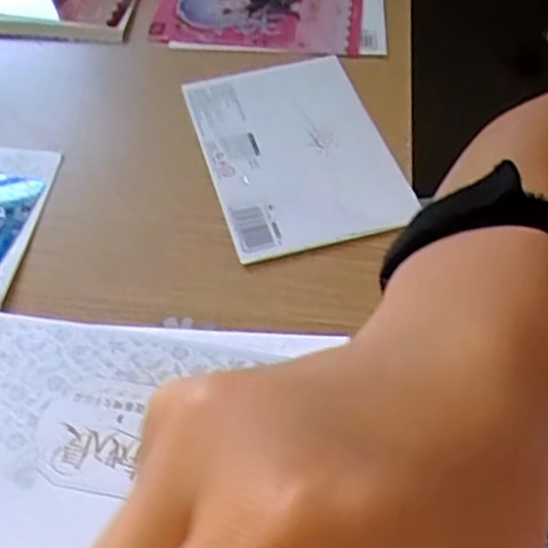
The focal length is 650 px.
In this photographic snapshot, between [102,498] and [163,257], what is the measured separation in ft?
0.506

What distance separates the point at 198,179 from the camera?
0.445 m

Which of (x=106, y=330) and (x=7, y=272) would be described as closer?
(x=106, y=330)

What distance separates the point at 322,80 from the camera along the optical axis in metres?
0.498

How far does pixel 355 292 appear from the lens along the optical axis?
0.390m

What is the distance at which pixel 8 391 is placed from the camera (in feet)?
1.085

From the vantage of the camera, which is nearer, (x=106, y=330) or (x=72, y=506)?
(x=72, y=506)

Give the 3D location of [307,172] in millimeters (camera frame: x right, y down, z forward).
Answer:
(23, -69, 444)

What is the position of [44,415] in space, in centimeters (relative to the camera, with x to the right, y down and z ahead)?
(-11.4, 7.0, 32.2)

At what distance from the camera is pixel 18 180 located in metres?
0.436

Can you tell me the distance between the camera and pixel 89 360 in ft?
1.115

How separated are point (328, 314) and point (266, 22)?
0.297m

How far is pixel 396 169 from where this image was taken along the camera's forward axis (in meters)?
0.442

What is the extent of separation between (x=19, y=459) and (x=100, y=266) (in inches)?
5.09

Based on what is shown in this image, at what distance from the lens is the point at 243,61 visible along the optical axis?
1.744 feet

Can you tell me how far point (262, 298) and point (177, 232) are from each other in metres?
0.076

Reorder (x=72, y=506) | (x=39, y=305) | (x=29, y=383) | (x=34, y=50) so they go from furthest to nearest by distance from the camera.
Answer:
(x=34, y=50) → (x=39, y=305) → (x=29, y=383) → (x=72, y=506)

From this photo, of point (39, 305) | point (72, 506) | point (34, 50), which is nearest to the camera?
point (72, 506)

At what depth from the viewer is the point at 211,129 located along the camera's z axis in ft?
1.537

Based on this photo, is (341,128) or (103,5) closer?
(341,128)

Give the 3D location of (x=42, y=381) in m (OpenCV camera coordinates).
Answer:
(-0.119, 0.055, 0.333)

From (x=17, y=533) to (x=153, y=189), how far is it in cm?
23.2

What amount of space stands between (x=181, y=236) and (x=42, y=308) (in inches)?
3.75
